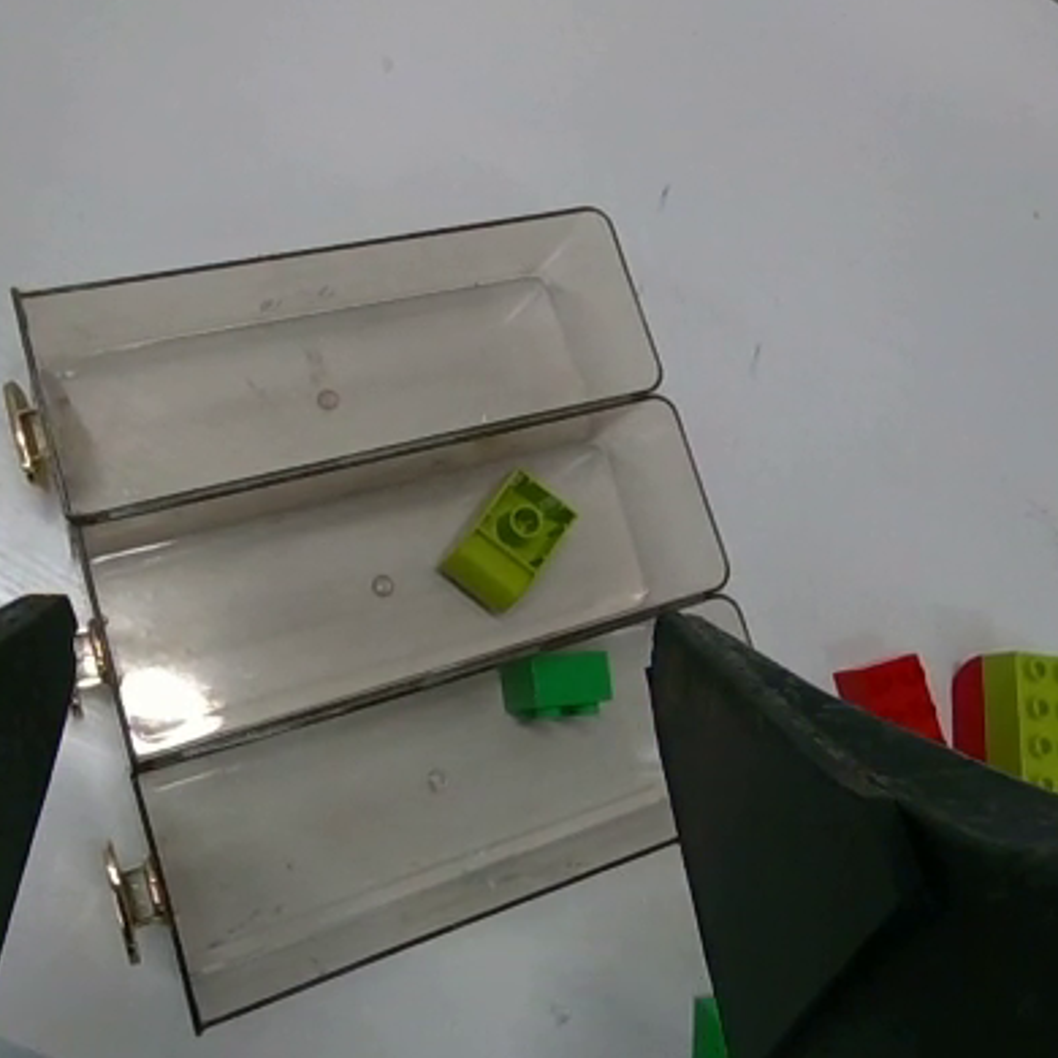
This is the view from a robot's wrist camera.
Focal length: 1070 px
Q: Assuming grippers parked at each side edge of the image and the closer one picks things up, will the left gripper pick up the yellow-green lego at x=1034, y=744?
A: No.
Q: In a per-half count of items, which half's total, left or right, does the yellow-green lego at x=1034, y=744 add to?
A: Right.
